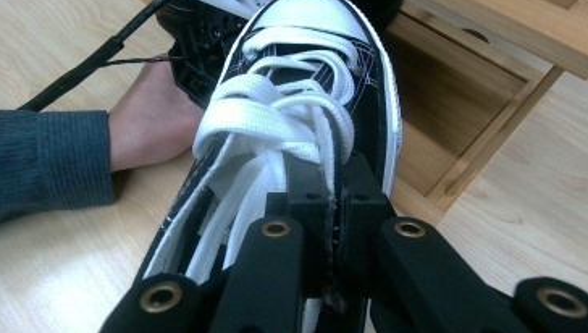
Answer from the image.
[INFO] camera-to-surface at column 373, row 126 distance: 141 mm.
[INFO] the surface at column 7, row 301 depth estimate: 265 mm.
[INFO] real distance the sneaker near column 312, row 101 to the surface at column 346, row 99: 39 mm.
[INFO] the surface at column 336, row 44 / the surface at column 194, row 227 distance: 93 mm.
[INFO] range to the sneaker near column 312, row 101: 106 mm.
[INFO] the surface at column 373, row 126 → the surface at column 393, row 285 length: 84 mm.
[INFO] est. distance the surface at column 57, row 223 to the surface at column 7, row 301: 64 mm.
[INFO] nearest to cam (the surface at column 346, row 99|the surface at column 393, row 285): The surface at column 393, row 285.
